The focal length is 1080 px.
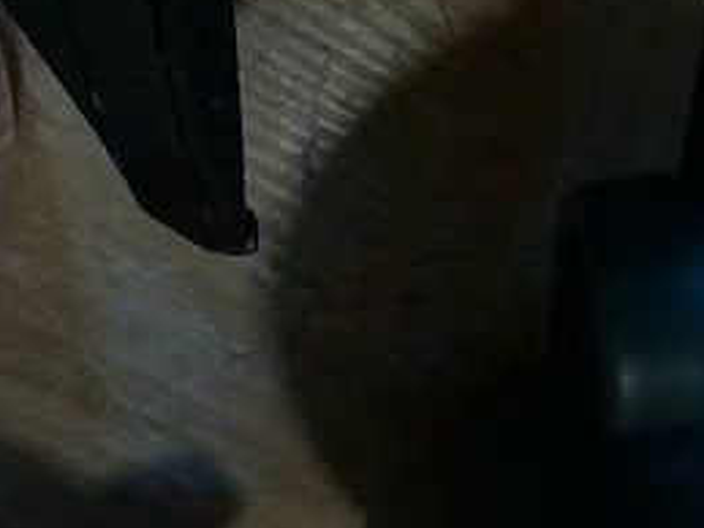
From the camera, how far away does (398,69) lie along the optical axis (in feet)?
0.427

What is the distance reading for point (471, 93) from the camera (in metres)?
0.132

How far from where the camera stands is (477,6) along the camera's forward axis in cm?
12.7

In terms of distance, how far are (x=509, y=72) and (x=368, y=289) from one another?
3.4 cm

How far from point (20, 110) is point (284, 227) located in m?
0.035

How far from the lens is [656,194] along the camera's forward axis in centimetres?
9.6

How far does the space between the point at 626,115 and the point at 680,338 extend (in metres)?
0.047

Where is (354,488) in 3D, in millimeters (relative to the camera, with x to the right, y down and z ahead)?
(0, 34, 162)

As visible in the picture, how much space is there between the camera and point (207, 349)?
14.8 cm

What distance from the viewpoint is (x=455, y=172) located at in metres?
0.136

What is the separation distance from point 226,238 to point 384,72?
3.1 cm

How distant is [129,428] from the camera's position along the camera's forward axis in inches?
6.07

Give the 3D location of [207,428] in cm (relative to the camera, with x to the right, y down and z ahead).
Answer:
(-2.1, 2.4, 15.5)

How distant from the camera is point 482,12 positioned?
0.127 metres

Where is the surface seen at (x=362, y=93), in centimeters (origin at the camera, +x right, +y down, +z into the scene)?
(0.1, -2.0, 13.1)

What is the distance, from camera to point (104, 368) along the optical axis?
0.489 ft

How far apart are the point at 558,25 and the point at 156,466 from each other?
0.084 metres

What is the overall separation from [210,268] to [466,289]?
0.034 m
